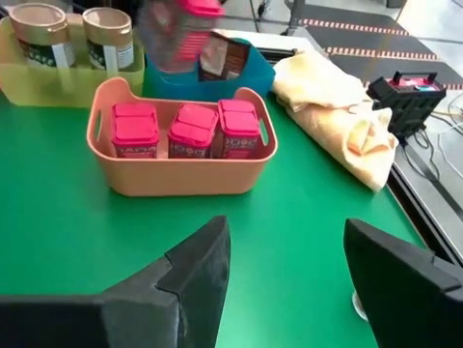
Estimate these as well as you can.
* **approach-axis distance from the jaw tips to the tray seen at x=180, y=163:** 22 cm
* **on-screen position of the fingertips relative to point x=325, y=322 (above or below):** Above
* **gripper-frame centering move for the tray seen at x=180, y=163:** Left by 10 cm, down by 5 cm
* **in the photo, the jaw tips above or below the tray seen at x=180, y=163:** Below
